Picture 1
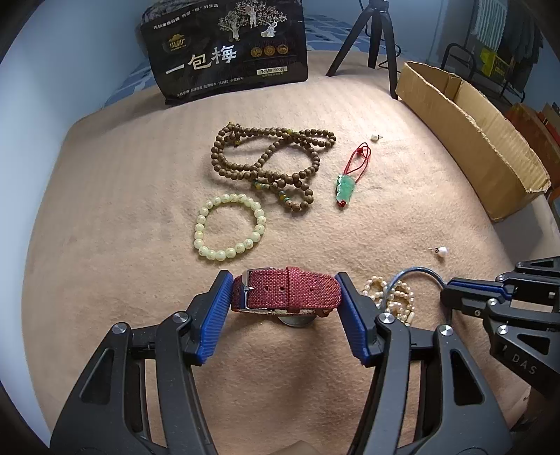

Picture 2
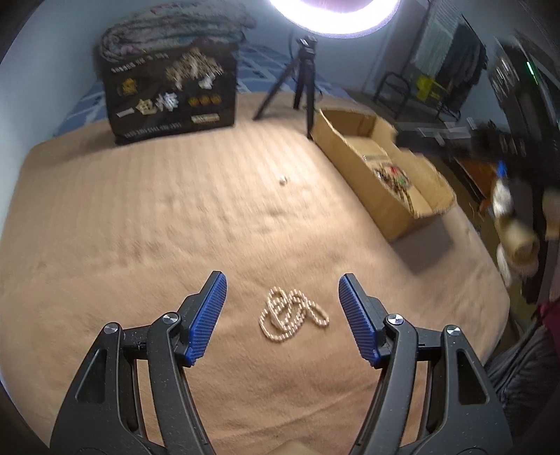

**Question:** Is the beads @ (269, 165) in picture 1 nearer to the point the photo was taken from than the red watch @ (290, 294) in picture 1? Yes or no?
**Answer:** no

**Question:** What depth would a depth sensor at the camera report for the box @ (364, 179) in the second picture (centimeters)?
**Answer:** The camera is 28.7 cm from the box @ (364, 179) in the second picture.

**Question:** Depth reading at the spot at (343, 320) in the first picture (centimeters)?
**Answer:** The camera is 9.4 cm from the spot at (343, 320) in the first picture.

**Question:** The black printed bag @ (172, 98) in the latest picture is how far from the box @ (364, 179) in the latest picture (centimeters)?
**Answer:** Looks like 33.9 cm.

